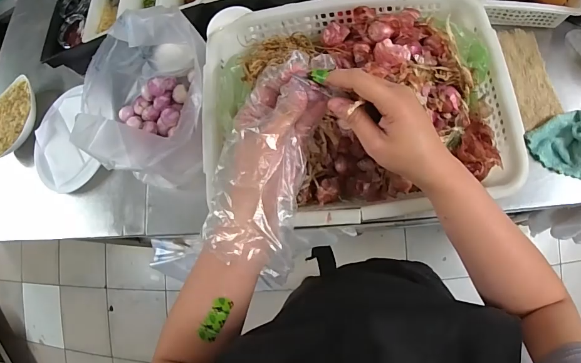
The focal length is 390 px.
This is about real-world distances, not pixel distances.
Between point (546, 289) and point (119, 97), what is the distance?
623mm

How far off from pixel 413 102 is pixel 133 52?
0.39 meters

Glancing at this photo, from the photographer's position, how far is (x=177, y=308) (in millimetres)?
366

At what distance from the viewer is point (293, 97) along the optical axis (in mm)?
319

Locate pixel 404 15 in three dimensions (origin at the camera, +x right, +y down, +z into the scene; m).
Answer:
(0.134, -0.201, 0.420)

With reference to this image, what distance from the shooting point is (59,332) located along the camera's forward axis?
1.42 m

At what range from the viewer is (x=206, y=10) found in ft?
1.77

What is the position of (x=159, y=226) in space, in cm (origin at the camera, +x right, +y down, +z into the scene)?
(-18.7, 6.3, 52.2)

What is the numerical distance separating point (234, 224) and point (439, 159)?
0.607 feet

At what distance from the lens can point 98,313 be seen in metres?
1.41

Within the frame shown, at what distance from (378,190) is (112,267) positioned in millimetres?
1346

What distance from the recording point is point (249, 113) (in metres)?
0.35

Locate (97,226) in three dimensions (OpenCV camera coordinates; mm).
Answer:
(-301, 67, 544)

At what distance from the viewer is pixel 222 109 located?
41.5 cm

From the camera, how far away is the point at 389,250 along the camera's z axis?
1.25 metres

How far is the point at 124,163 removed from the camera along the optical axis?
421 mm

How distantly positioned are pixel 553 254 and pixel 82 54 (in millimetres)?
1428
